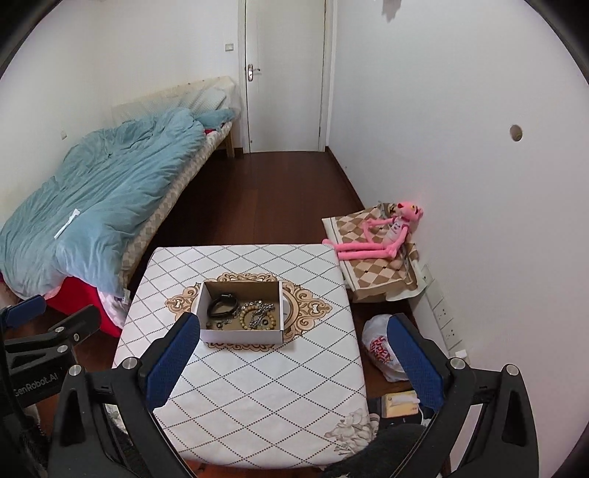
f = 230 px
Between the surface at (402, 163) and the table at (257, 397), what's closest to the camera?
the table at (257, 397)

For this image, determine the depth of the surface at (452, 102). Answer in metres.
approx. 0.497m

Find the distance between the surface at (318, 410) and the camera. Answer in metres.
approx. 0.351m

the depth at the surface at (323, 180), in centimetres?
approx. 194.6cm

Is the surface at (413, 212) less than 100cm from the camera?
yes

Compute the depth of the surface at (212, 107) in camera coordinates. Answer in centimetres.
approx. 183.2cm

